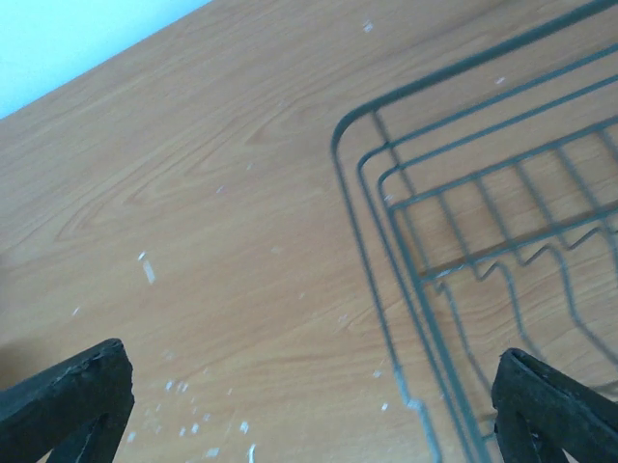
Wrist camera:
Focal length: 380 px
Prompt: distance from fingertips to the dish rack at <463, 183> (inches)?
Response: 9.5 in

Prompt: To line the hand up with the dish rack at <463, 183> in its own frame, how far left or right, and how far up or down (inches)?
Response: 4.6 in right, 1.2 in down

